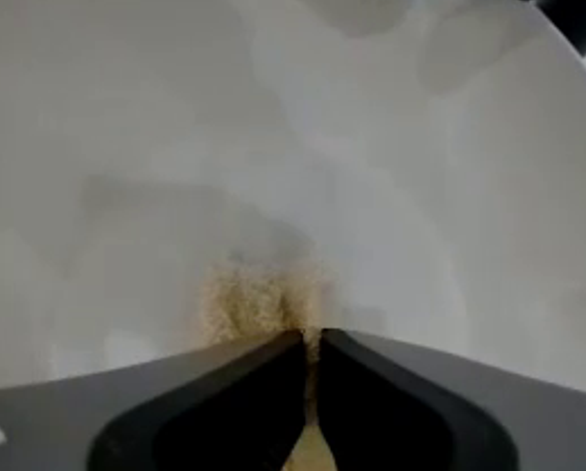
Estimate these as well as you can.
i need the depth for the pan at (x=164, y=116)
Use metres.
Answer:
~0.148 m
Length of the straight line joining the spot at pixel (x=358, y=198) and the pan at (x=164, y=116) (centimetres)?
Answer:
~10.0 cm
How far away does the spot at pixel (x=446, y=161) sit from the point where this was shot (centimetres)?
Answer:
~15.2 cm
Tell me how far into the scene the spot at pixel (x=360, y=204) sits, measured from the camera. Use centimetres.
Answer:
~16.2 cm
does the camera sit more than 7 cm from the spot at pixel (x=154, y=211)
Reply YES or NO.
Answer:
YES
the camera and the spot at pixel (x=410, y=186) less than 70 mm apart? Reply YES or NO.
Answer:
NO
